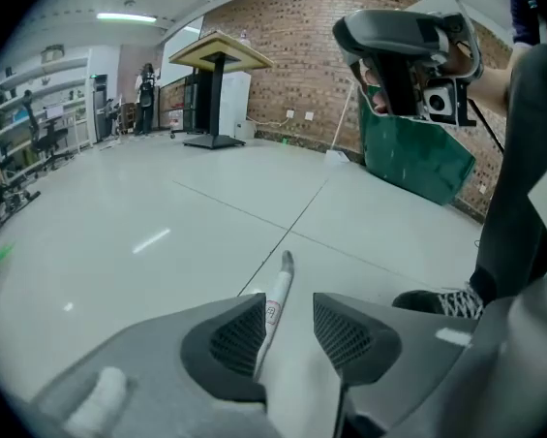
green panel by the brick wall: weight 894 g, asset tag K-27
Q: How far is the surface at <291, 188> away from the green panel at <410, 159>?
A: approximately 917 millimeters
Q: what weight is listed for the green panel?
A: 894 g
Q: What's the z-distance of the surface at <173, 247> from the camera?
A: approximately 245 millimeters
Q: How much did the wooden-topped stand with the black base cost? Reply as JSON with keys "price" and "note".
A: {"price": null, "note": "can't tell the price from a photo"}
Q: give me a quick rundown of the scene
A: It's an indoor room with a shiny tiled floor, a brick wall and shelving along the left side, seen from just behind a gripper's two dark jaws. Someone on the right is holding a grey device, and another person is standing in the background.
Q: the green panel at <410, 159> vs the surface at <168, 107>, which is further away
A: the surface at <168, 107>
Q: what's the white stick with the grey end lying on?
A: It's lying on the pale, glossy tiled floor.
